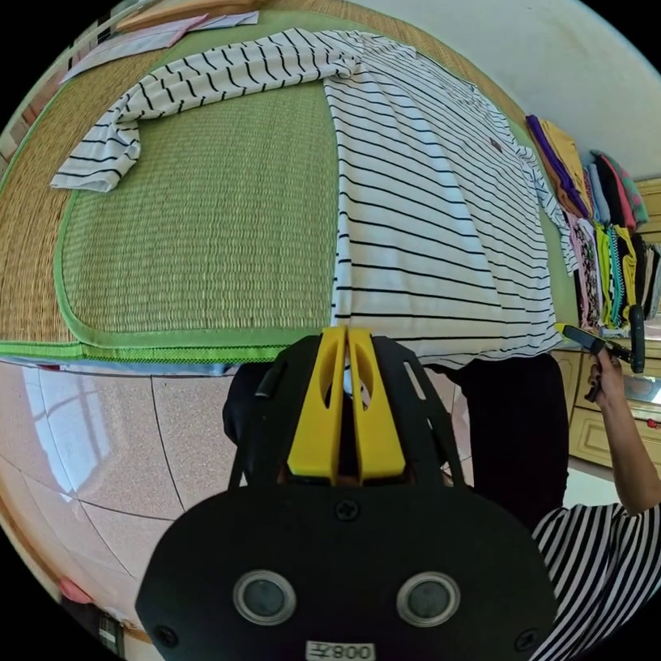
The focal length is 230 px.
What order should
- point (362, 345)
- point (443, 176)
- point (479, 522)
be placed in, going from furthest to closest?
1. point (443, 176)
2. point (362, 345)
3. point (479, 522)

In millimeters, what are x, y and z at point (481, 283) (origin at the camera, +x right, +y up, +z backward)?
(206, 66, -268)

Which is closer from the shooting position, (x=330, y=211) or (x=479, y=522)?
(x=479, y=522)

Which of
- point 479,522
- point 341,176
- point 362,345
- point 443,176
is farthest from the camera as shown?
point 443,176

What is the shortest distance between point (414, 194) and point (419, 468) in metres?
0.283

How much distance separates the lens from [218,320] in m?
0.169

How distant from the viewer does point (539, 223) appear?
1.232 ft

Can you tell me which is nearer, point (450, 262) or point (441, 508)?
point (441, 508)

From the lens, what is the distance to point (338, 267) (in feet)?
0.659

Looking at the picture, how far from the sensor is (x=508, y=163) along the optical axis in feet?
1.118

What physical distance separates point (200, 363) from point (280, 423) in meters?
0.128

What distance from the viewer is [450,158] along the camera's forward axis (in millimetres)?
271

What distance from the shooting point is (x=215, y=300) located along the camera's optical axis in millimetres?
169

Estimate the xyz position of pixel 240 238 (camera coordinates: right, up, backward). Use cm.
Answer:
(-7.7, 7.7, -17.7)

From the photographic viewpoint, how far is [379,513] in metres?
0.044

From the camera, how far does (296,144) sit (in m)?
0.195

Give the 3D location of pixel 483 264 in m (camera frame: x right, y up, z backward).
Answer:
(0.210, 0.094, -0.267)

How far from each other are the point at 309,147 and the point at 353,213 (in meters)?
0.093

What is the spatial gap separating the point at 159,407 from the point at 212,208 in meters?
0.724

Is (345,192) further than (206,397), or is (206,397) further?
(206,397)

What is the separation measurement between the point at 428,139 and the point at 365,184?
0.167 m

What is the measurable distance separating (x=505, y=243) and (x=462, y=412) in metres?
0.987

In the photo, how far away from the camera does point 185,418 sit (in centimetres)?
63.6
